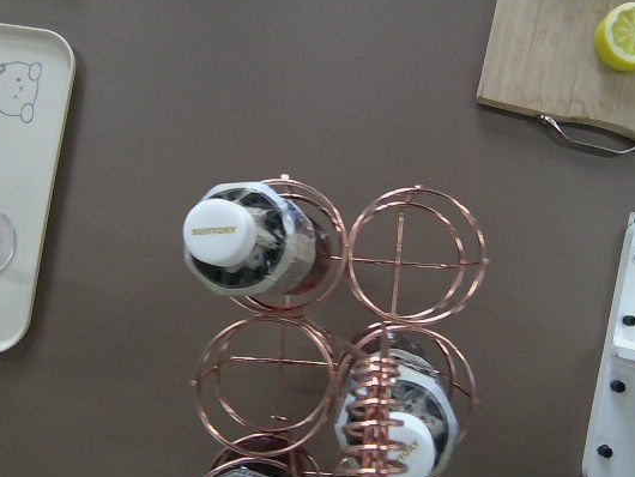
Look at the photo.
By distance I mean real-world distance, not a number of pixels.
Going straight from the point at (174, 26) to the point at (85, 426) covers 15.3 inches.
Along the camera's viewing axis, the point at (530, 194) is 20.9 inches out.
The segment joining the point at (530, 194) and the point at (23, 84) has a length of 19.6 inches.
